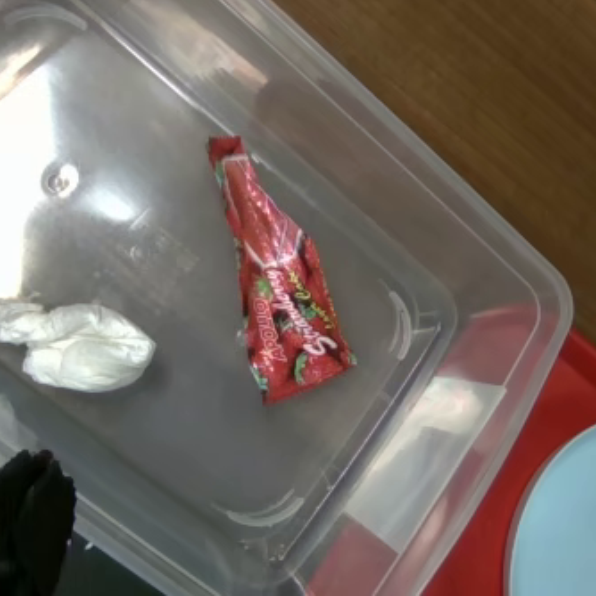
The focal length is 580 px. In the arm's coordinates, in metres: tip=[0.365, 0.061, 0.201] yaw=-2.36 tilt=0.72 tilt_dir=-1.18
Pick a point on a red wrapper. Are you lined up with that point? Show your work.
Red wrapper: at (295, 339)
Going straight down, the gripper lands at: (216, 424)
Gap right in the picture ≈ 0.037 m
Gap up in the picture ≈ 0.041 m
Picture right, in the arm's axes = (cos(yaw), sin(yaw)) = (cos(-2.36), sin(-2.36)) = (-0.710, -0.704)
Picture up, in the arm's axes = (-sin(yaw), cos(yaw)) = (0.704, -0.710)
Move = gap right × picture right + gap up × picture up = 0.037 × (-0.710, -0.704) + 0.041 × (0.704, -0.710) = (0.003, -0.055) m
Goal = tip + move = (0.365, 0.061) + (0.003, -0.055) = (0.368, 0.006) m
Distance to move = √(0.003² + (-0.055)²) = 0.055 m
Lined up (within 0.02 m)? 0.055 ≥ 0.02, so no
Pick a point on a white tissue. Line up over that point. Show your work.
White tissue: at (88, 347)
Going straight down, the gripper lands at: (216, 424)
Gap right in the picture ≈ -0.059 m
Gap up in the picture ≈ 0.033 m
Picture right, in the arm's axes = (cos(yaw), sin(yaw)) = (cos(-2.36), sin(-2.36)) = (-0.710, -0.704)
Picture up, in the arm's axes = (-sin(yaw), cos(yaw)) = (0.704, -0.710)
Move = gap right × picture right + gap up × picture up = -0.059 × (-0.710, -0.704) + 0.033 × (0.704, -0.710) = (0.065, 0.018) m
Goal = tip + move = (0.365, 0.061) + (0.065, 0.018) = (0.430, 0.079) m
Distance to move = √(0.065² + 0.018²) = 0.067 m
Lined up before the move (within 0.02 m)? 0.067 ≥ 0.02, so no
